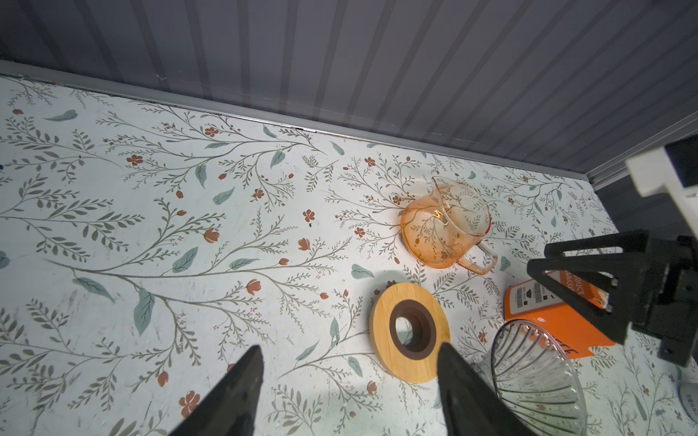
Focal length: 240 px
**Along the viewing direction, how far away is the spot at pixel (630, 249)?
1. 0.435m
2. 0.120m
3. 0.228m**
3. 0.228m

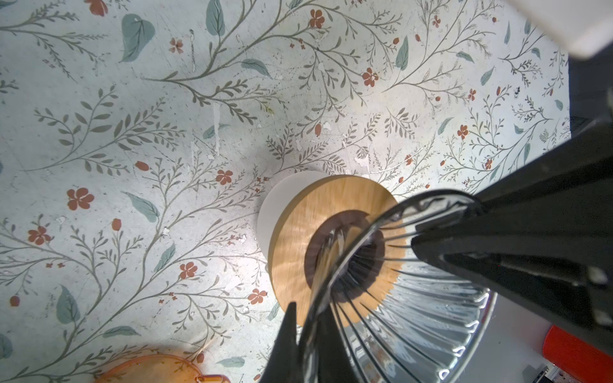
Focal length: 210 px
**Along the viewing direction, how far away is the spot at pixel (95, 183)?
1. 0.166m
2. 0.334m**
1. 0.166m

